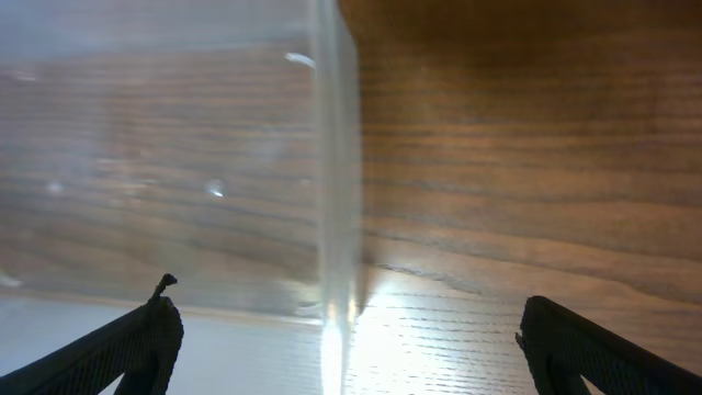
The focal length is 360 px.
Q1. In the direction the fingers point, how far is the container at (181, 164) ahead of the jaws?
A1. 5.2 in along the approach axis.

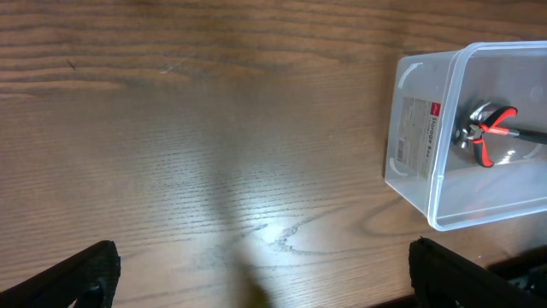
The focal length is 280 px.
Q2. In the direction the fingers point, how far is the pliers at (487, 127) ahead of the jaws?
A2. 10.8 in along the approach axis.

